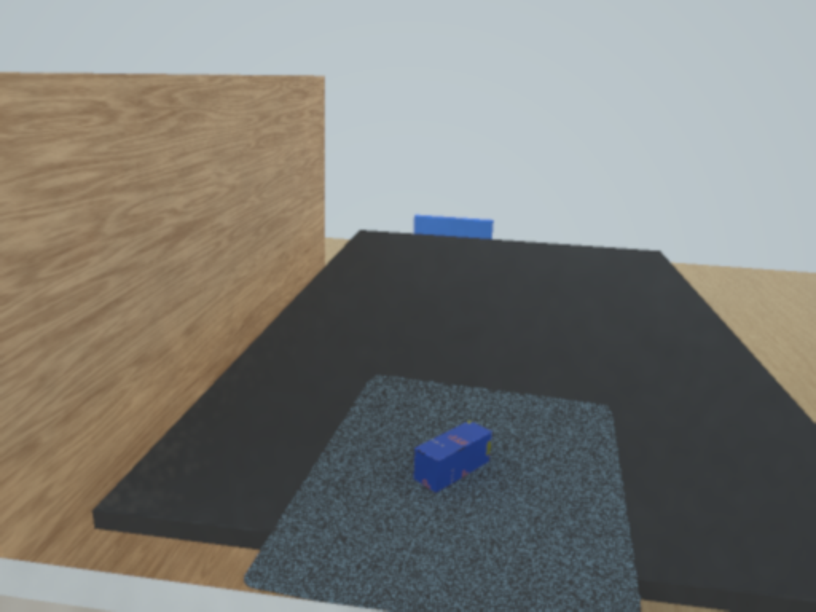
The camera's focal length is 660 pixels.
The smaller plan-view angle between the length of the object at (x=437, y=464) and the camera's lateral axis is 45 degrees.
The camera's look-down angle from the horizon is 19 degrees.
